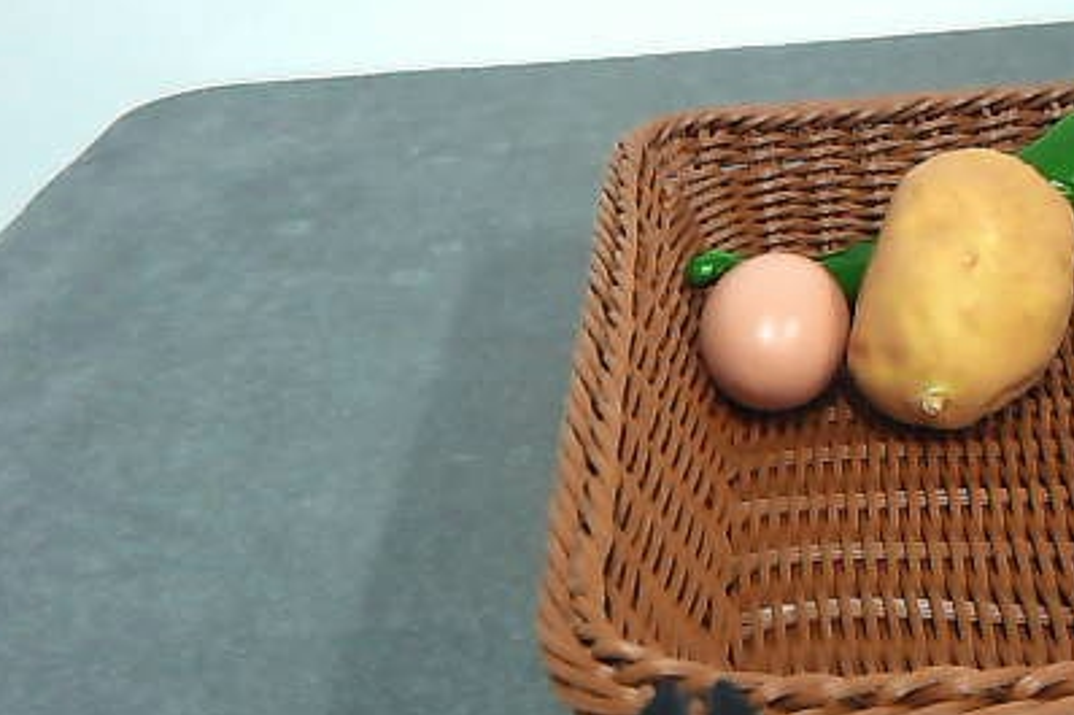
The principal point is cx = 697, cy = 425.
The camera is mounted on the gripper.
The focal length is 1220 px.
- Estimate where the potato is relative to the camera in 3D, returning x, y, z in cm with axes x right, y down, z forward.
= (6.8, -3.5, 31.1)
